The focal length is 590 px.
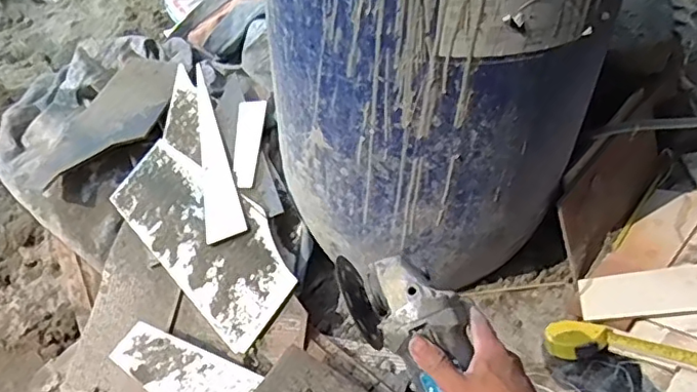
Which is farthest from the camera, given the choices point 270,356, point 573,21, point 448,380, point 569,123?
point 270,356

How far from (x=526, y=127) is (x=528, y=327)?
37.2 centimetres

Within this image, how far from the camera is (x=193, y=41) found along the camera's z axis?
139.3cm

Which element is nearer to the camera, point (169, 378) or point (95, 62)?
point (169, 378)

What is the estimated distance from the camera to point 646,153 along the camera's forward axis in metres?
1.08

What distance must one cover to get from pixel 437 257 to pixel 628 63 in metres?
0.54

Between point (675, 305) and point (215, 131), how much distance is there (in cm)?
82.6

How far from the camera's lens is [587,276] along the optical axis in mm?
984

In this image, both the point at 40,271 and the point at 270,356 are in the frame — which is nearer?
the point at 270,356

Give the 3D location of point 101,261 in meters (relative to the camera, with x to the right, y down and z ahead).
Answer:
(-0.444, 0.117, 1.059)

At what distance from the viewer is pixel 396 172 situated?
0.78 meters

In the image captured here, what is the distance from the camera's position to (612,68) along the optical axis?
3.543 feet

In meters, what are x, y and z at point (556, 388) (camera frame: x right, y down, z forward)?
(0.309, 0.286, 0.876)

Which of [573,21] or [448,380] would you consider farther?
[573,21]

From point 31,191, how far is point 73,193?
0.07 meters

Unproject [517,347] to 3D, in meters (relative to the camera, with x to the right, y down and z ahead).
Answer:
(0.271, 0.243, 0.947)

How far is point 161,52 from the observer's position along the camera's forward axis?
1325 mm

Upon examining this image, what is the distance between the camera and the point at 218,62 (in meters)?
1.30

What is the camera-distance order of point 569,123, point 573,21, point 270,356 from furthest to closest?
1. point 270,356
2. point 569,123
3. point 573,21

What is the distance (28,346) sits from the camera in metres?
1.05

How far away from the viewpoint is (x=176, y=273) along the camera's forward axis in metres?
1.01

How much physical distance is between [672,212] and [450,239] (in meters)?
0.47

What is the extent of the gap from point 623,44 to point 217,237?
2.616ft
